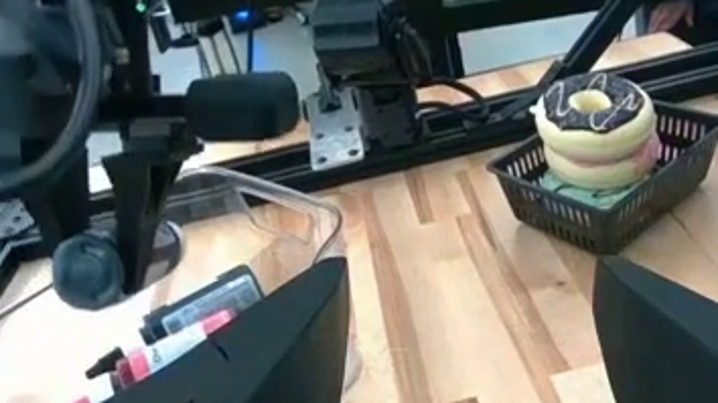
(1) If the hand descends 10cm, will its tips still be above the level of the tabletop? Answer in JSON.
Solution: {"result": true}
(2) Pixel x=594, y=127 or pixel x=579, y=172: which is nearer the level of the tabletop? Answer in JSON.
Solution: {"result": "pixel x=579, y=172"}
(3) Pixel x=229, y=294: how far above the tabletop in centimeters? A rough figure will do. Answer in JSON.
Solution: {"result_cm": 4}
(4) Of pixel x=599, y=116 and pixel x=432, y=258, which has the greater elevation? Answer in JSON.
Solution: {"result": "pixel x=599, y=116"}
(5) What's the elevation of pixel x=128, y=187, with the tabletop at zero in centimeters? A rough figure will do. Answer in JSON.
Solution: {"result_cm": 17}
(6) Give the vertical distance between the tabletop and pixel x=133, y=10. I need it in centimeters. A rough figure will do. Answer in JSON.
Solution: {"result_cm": 24}
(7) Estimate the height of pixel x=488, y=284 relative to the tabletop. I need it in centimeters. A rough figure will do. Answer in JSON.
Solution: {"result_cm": 0}
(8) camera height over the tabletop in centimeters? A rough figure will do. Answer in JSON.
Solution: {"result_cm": 31}
